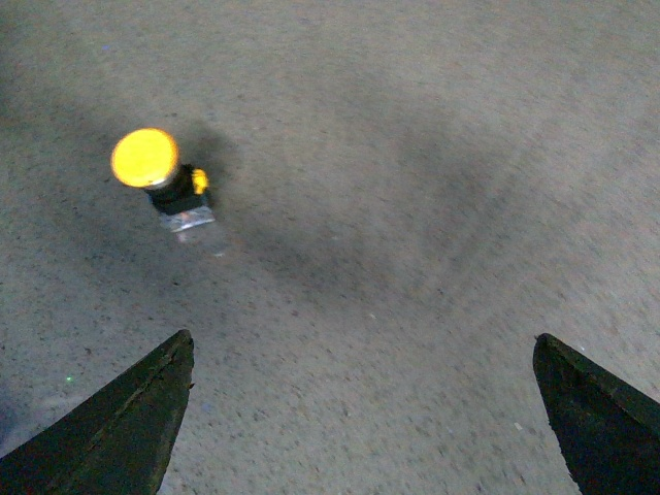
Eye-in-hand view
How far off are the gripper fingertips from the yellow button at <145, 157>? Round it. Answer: roughly 20 centimetres
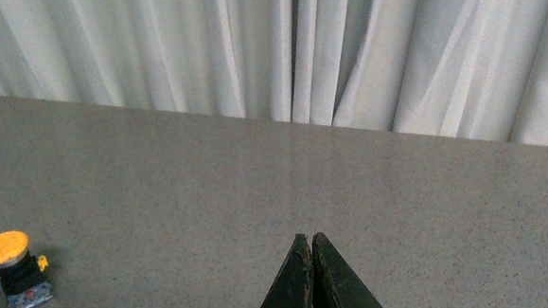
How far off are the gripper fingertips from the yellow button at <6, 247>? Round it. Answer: roughly 34 centimetres
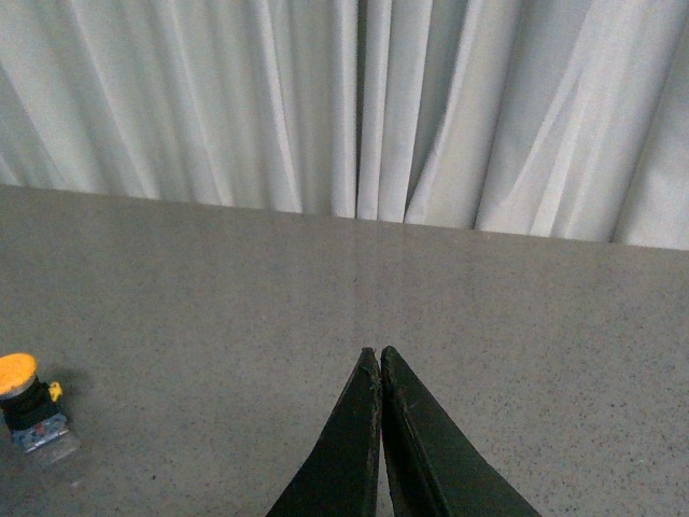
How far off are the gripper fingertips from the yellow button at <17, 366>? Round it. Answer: roughly 33 centimetres
